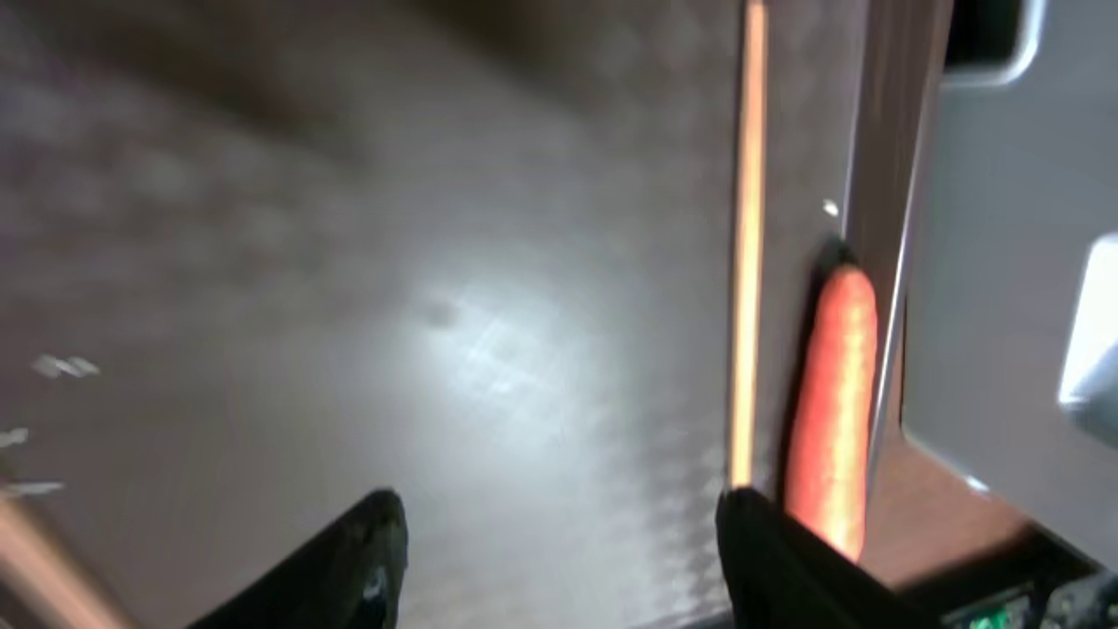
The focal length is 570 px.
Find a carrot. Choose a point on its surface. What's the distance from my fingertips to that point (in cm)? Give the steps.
Where the fingertips would meet: at (557, 516), depth ≈ 9.5 cm
Carrot: at (825, 479), depth ≈ 20.5 cm
Ahead = object depth − fingertip depth = 20.5 − 9.5 = 11.0 cm
Right of the fingertips ≈ 9.6 cm
Down from the fingertips ≈ 2.6 cm
Straight-line distance = √(ahead² + right² + down²) = √(11.0² + 9.6² + 2.6²) = 14.8 cm
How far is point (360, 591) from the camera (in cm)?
7.6
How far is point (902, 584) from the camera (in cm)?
29.7
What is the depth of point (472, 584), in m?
0.218
